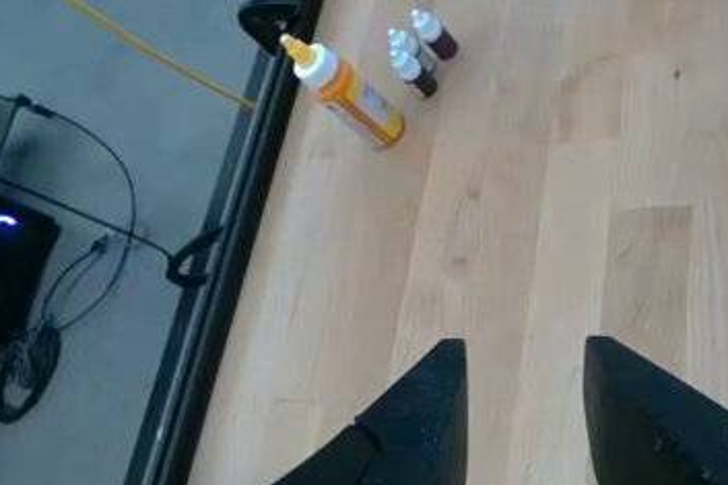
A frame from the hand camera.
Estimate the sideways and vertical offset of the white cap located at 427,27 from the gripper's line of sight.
To center the white cap located at 427,27 on the tool axis, the gripper moves 1.4 inches to the left and 1.5 inches up.
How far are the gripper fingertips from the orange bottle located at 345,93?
Distance from the claw tips to the orange bottle located at 345,93 is estimated at 15.2 inches.
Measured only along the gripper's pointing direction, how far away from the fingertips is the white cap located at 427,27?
Along where the gripper points, the separation between its tips and the white cap located at 427,27 is 16.7 inches.
